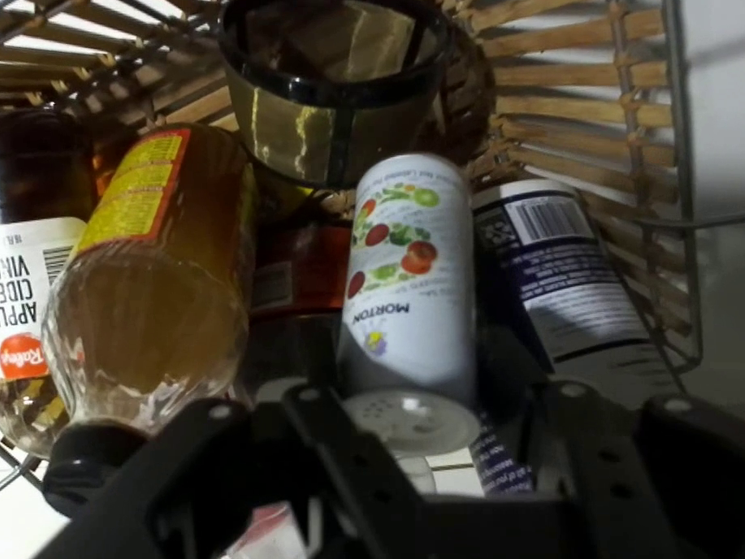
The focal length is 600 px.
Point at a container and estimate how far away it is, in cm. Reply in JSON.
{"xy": [408, 314], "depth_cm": 16.2}
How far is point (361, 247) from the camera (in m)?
0.187
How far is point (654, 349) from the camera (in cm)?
21.6
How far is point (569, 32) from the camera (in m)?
0.220
